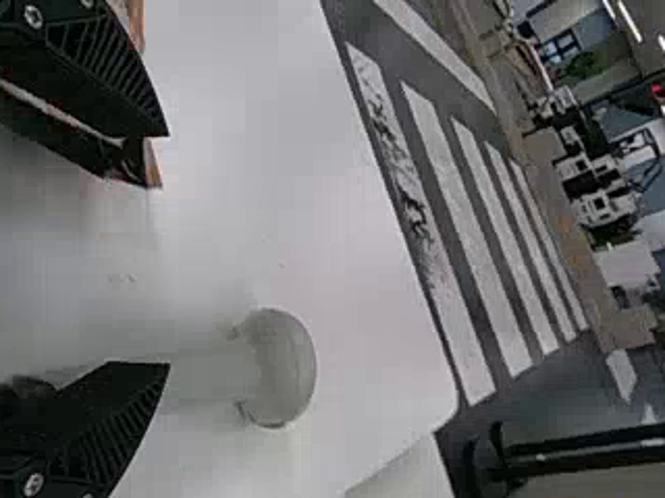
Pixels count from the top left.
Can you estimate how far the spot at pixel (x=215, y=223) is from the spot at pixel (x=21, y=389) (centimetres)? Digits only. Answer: 16.6
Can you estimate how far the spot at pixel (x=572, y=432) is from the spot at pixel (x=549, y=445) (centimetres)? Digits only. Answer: 142.4
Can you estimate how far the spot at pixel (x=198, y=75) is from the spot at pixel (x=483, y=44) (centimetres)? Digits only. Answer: 722.3
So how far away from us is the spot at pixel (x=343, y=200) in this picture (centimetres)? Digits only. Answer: 50.0
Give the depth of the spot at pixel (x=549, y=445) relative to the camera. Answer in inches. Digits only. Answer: 89.4
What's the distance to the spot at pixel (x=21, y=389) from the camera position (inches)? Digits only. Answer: 8.2
